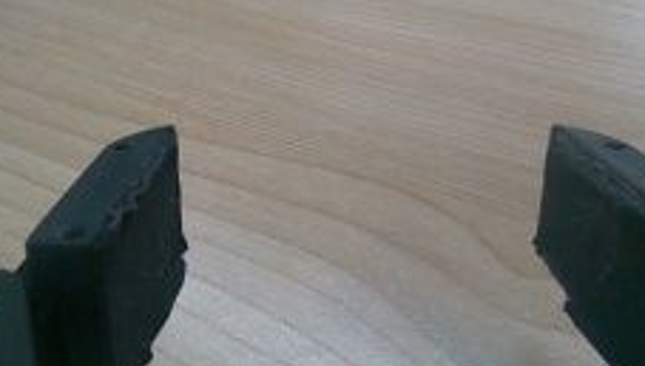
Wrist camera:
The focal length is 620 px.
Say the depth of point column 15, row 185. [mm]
That's 182mm.

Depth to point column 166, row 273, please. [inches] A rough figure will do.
Point column 166, row 273 sits about 4in away.

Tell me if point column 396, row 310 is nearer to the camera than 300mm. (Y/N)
Y.

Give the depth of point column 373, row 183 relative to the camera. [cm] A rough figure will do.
16cm or so.

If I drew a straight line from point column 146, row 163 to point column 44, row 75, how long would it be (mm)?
Close to 152mm.

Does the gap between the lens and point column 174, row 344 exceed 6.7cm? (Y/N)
Y.

